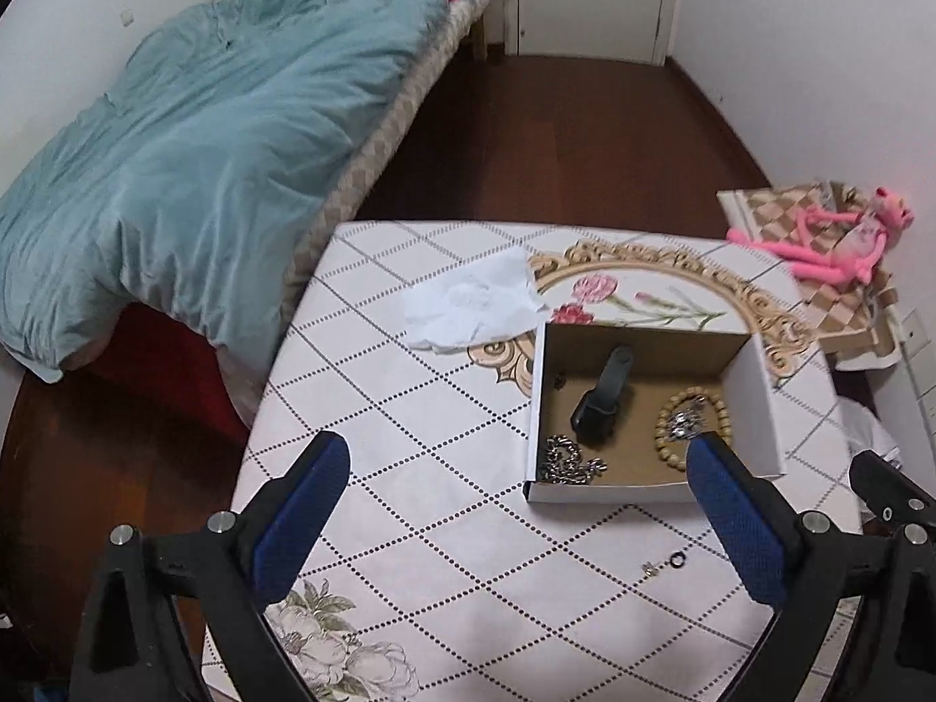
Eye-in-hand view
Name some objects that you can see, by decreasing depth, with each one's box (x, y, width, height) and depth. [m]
- white tissue: [402, 248, 144, 105]; 0.390 m
- white cardboard box: [524, 324, 262, 180]; 0.333 m
- black smartwatch: [571, 346, 62, 100]; 0.291 m

